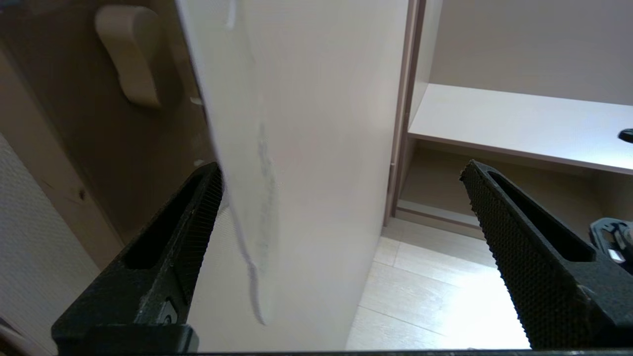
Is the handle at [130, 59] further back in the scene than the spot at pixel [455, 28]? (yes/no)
No

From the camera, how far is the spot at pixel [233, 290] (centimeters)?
Approx. 28.5 centimeters

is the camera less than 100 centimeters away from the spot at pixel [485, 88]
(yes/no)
No

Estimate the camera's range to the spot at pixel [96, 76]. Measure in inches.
Approx. 4.5 inches

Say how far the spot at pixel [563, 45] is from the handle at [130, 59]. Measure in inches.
Approx. 59.6 inches

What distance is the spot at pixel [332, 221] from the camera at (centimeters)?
Approx. 56.4 centimeters

